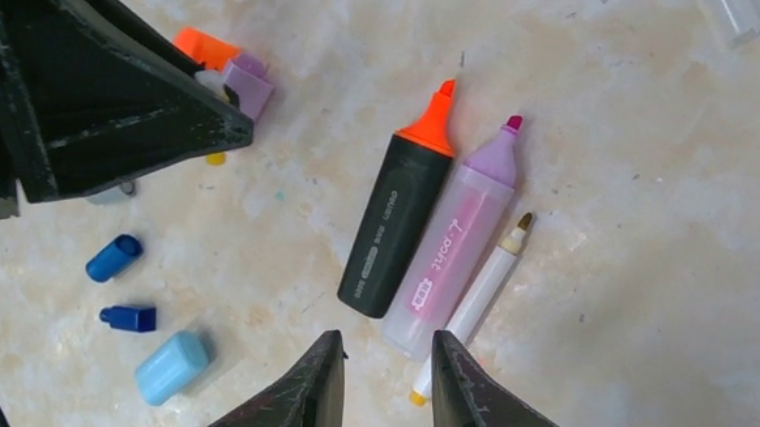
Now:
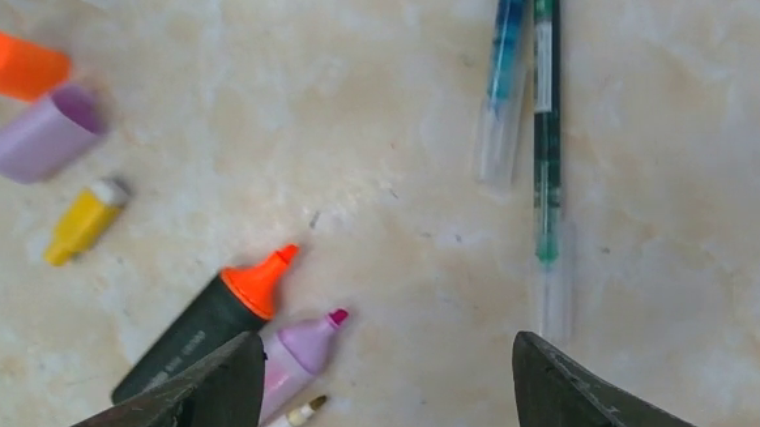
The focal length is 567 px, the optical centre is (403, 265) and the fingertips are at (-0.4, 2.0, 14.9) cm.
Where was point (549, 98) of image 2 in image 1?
out of view
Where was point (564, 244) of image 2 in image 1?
out of view
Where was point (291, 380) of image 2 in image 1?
[490, 199]
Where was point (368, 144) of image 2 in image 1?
out of view
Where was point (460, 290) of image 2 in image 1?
[628, 47]
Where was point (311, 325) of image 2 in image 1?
[491, 142]
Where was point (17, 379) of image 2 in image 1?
[265, 324]
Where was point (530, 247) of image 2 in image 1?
out of view
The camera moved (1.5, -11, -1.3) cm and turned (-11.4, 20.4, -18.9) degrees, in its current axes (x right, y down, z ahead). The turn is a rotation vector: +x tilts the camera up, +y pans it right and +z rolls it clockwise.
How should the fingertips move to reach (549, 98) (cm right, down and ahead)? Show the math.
Match in image 1: out of view, so can't triangulate
Estimated depth ≈ 19.9 cm
Right of the camera = (x - centre x) × depth / focal length = (549 - 403) × 19.9 / 567 = 5.1 cm
Down from the camera = (y - centre y) × depth / focal length = (98 - 265) × 19.9 / 567 = -5.9 cm
Offset = (right, down, depth) - fingertips = (5.1, -5.9, 19.9) - (-0.4, 2.0, 14.9) = (5.5, -7.9, 5.0) cm
Between the fingers? no
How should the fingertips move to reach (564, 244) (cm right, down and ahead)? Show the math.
Match in image 1: out of view, so can't triangulate
Estimated depth ≈ 21.2 cm
Right of the camera = (x - centre x) × depth / focal length = (564 - 403) × 21.2 / 567 = 6.0 cm
Down from the camera = (y - centre y) × depth / focal length = (244 - 265) × 21.2 / 567 = -0.8 cm
Offset = (right, down, depth) - fingertips = (6.0, -0.8, 21.2) - (-0.4, 2.0, 14.9) = (6.4, -2.8, 6.3) cm
Between the fingers? no
